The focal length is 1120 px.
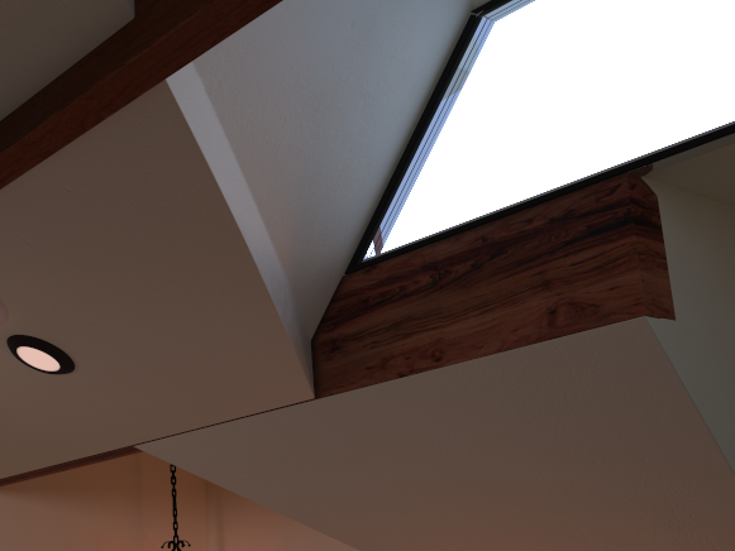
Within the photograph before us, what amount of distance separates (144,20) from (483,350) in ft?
4.04

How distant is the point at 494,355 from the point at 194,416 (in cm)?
131

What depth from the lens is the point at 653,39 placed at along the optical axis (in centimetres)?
278

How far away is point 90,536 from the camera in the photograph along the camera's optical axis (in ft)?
18.4

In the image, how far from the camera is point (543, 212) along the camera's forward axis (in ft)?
9.46

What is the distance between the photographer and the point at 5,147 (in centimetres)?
267

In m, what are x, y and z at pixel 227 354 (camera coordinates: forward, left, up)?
(3.39, 0.42, -0.24)

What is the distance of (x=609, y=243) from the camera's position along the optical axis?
2.71 m

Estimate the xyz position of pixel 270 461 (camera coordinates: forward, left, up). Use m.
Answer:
(3.75, 0.33, -0.63)

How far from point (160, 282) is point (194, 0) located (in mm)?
1179

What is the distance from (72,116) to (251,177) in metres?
0.56

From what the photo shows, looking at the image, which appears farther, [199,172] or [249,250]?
[249,250]

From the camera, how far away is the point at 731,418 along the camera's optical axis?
107 inches

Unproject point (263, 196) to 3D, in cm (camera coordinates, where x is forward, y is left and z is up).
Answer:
(303, 28, 21)

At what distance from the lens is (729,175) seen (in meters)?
2.78

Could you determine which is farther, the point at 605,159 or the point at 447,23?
the point at 447,23

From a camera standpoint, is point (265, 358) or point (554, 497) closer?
point (554, 497)

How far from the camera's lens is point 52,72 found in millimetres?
2516

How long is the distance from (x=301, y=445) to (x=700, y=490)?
4.40ft

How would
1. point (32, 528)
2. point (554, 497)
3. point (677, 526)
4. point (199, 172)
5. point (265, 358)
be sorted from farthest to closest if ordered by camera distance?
1. point (32, 528)
2. point (265, 358)
3. point (554, 497)
4. point (677, 526)
5. point (199, 172)

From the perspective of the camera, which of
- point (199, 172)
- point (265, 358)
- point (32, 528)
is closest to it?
point (199, 172)

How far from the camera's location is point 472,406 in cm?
307

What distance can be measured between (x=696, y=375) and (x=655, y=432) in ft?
0.60
